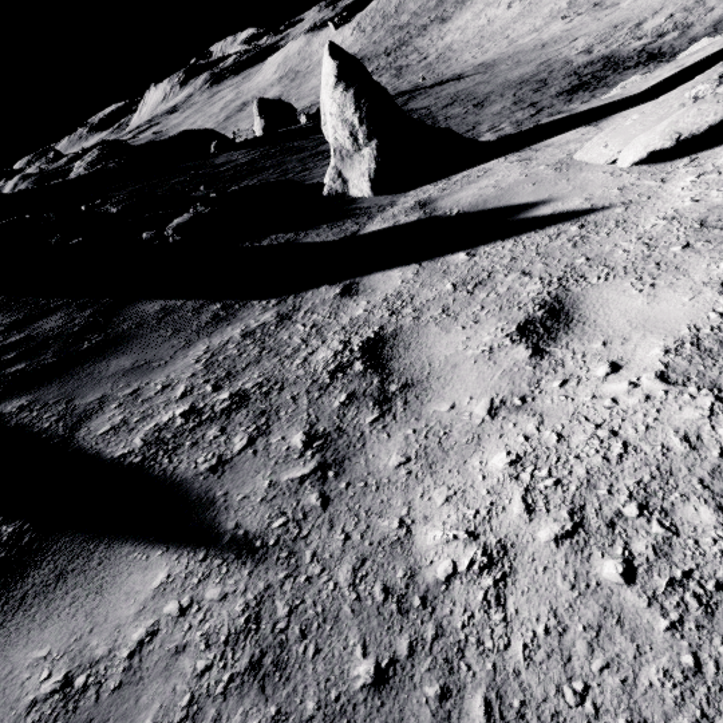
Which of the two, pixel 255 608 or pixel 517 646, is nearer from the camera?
pixel 517 646

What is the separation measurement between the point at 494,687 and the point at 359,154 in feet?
28.3

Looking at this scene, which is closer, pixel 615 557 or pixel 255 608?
pixel 615 557

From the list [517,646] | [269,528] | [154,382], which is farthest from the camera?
[154,382]

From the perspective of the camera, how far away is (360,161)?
326 inches

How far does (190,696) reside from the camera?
1242 mm

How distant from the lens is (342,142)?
843 centimetres

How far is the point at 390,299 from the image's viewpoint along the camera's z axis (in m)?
3.55

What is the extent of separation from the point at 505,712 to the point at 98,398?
3.33 metres

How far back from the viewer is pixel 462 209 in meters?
4.99

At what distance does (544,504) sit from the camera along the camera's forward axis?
4.93 ft

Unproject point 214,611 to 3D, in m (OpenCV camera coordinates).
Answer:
(-0.53, 0.90, 1.47)

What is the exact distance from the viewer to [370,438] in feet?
7.08

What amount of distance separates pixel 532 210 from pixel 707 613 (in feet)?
12.3

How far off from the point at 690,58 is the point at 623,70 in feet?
30.1

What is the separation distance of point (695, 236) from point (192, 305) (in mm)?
4441

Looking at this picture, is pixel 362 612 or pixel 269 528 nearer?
pixel 362 612

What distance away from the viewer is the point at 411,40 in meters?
83.2

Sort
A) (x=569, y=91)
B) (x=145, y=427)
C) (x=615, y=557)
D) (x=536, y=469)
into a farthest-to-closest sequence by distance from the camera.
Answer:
(x=569, y=91) → (x=145, y=427) → (x=536, y=469) → (x=615, y=557)

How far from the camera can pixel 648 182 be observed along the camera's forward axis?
3.76 m

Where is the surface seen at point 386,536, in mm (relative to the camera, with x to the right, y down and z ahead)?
(93, 677, 1628)

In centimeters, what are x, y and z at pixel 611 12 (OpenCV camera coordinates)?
(1639, -2294, 3031)

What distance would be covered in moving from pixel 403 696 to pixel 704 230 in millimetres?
2923
